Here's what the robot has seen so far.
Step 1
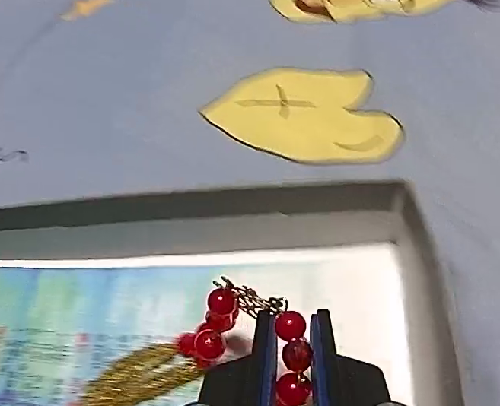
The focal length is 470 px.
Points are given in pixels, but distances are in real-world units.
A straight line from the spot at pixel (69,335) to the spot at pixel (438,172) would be 166 mm long.
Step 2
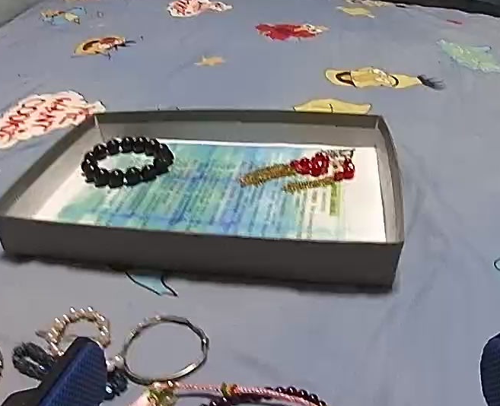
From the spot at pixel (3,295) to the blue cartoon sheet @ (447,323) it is 293 mm.
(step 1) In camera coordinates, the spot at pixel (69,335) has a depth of 173 mm.
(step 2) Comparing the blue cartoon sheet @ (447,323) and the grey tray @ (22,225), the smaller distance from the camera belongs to the blue cartoon sheet.
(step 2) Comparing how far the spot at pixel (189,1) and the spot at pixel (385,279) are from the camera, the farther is the spot at pixel (189,1).
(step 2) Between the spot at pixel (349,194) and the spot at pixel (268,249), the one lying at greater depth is the spot at pixel (349,194).
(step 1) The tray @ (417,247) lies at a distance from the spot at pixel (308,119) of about 103 mm.
